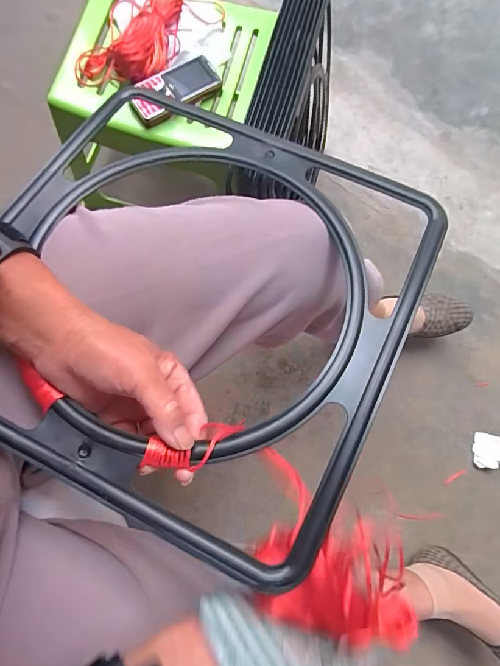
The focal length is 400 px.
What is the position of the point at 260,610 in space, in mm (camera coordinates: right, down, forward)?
(7, 189, 273)

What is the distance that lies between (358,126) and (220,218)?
739mm

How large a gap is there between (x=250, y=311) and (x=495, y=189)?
0.84 m

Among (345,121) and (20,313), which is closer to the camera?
(20,313)

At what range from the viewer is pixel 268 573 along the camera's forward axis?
0.24 meters

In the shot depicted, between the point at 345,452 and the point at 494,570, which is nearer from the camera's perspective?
the point at 345,452

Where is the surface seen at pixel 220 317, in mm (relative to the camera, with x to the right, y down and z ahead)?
(-24, -13, 323)

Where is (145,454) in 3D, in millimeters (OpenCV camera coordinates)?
(-70, 81, 267)

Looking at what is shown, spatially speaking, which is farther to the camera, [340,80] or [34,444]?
[340,80]

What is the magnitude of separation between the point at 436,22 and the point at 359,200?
498 millimetres

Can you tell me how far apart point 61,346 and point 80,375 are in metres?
0.02

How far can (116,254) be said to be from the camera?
310 millimetres

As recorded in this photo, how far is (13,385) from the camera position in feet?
0.96

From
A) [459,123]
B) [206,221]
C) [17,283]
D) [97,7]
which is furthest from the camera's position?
[459,123]

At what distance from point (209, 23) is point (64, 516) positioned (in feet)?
2.24

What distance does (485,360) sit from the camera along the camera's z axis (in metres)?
0.80

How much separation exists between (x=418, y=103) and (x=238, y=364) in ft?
2.39

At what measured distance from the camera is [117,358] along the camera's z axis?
24.8cm

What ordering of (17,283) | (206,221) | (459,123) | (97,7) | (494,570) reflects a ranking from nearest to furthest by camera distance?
(17,283) → (206,221) → (97,7) → (494,570) → (459,123)

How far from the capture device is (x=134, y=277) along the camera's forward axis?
1.010 feet

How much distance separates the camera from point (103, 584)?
0.35 metres

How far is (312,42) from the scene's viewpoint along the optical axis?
565 millimetres

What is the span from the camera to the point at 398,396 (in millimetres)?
785
